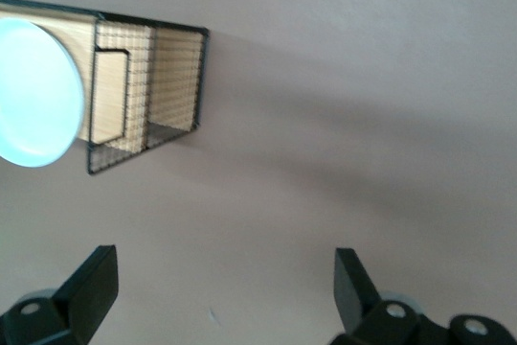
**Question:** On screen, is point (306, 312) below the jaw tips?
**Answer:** Yes.

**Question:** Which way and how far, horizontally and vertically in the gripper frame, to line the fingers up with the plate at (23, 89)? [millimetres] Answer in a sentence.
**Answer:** It's 283 mm to the left and 65 mm up.

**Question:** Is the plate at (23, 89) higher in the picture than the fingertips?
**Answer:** Yes.

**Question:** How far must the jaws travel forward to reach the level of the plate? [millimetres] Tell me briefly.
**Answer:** 321 mm or so.

